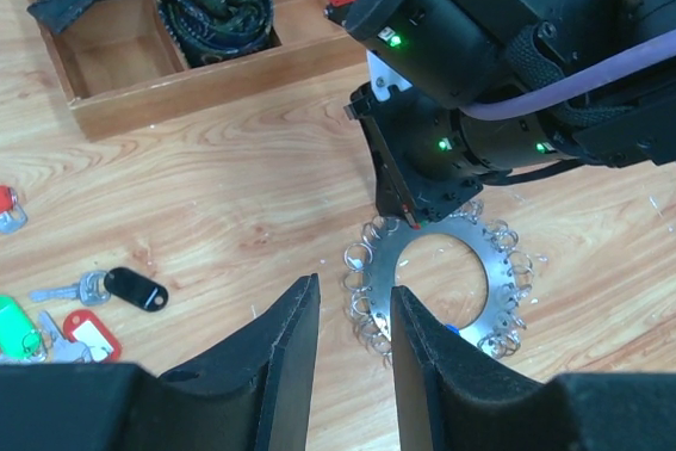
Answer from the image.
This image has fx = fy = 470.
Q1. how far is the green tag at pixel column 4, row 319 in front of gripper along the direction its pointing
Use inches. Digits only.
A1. 2.9

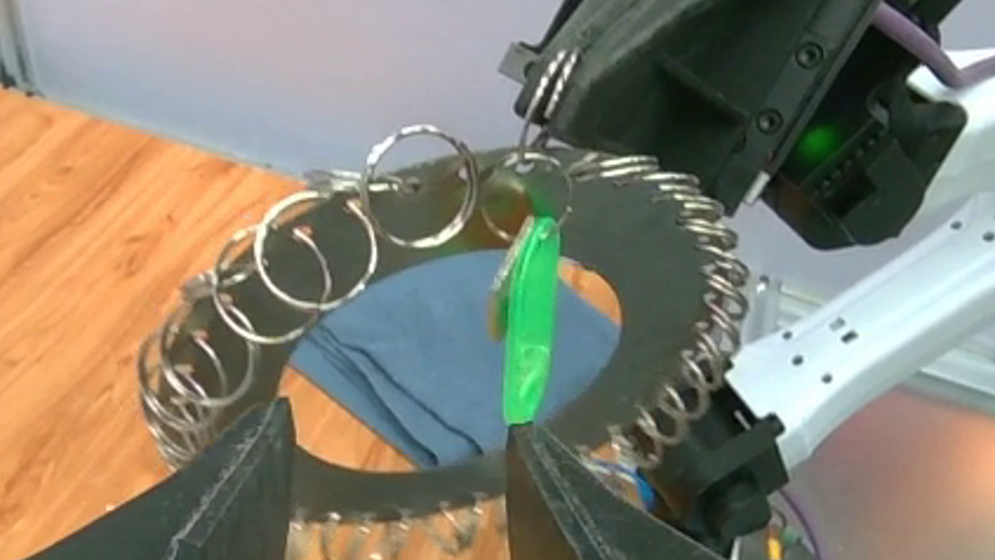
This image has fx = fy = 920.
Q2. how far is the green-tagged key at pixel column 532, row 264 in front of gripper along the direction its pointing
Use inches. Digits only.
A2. 1.4

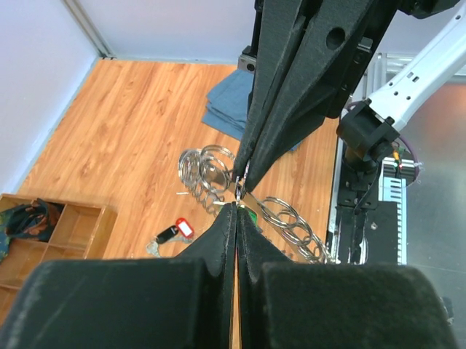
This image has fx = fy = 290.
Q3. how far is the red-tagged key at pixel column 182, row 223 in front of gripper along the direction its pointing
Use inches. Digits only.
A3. 8.1

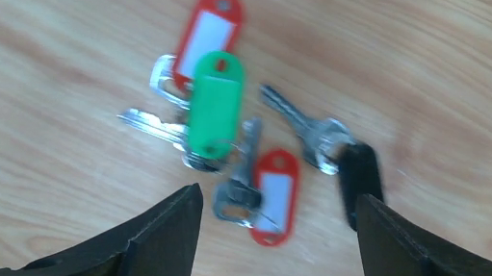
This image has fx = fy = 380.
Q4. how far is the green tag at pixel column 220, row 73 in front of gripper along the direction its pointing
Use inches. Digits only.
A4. 2.1

